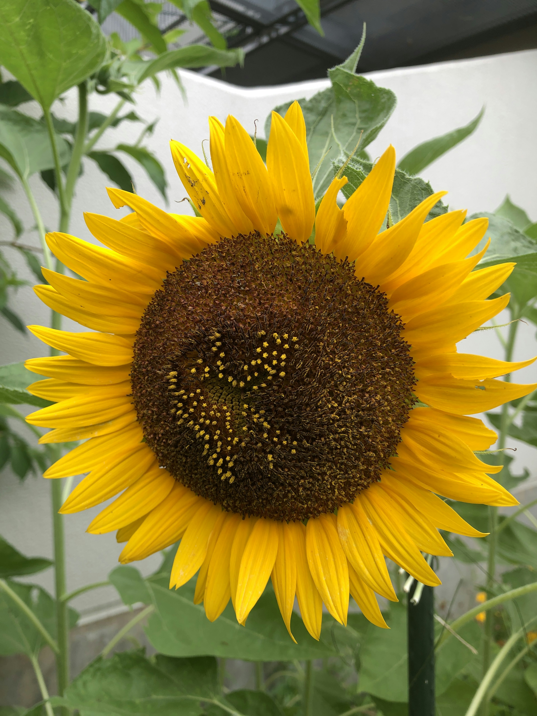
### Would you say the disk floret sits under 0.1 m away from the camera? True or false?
False.

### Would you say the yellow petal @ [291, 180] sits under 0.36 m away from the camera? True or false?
True.

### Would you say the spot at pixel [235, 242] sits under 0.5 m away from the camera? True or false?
True.

